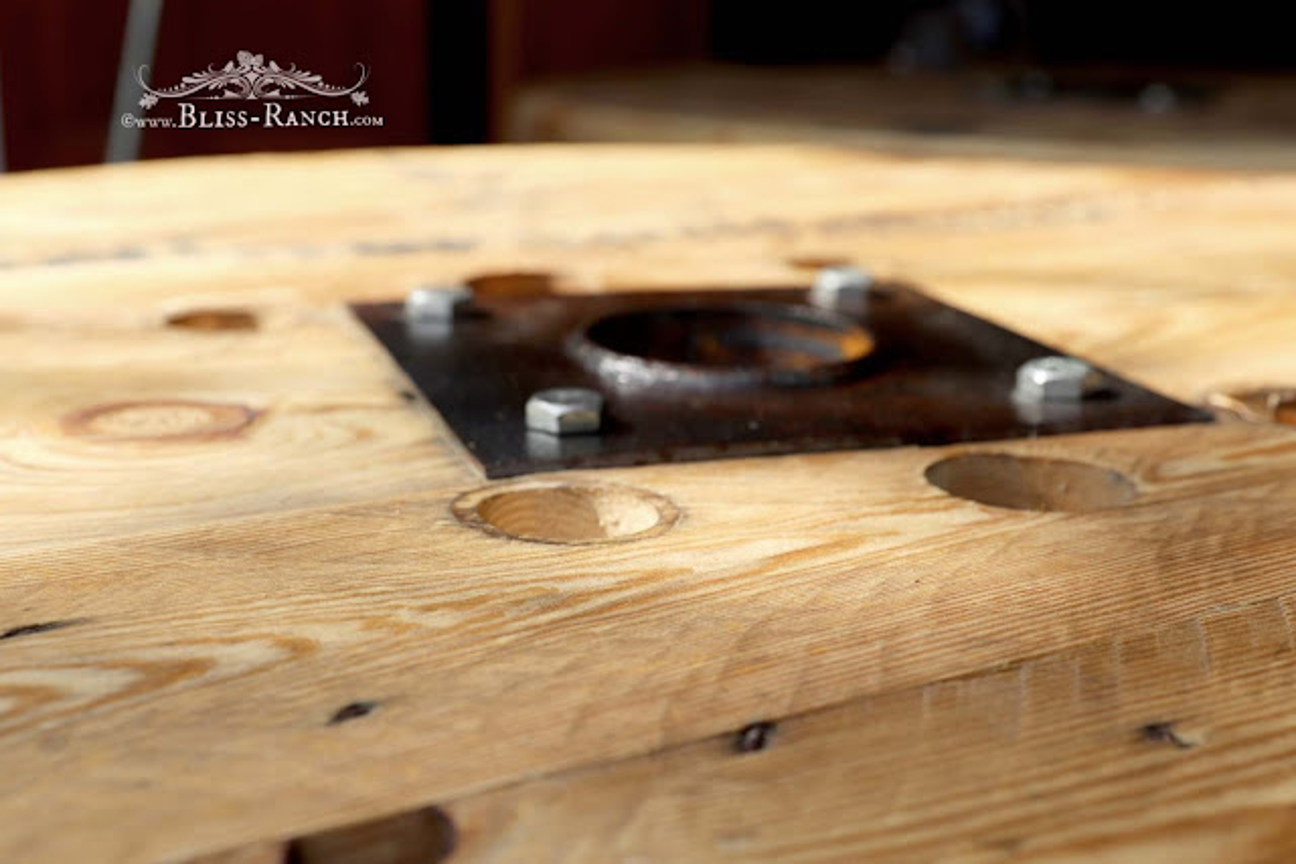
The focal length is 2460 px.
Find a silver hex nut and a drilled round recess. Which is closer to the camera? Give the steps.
Silver hex nut: at (1056, 381), depth ≈ 53.8 cm
Drilled round recess: at (723, 344), depth ≈ 61.7 cm
Compare the depths: 53.8 < 61.7
Closer to the camera: silver hex nut
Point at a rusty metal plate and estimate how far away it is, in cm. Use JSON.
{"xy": [738, 375], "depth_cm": 53.7}
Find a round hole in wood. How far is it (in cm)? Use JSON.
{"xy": [568, 512], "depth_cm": 47.7}
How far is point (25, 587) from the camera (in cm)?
42.8
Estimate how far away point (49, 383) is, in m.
0.541
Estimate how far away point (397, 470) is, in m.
0.490
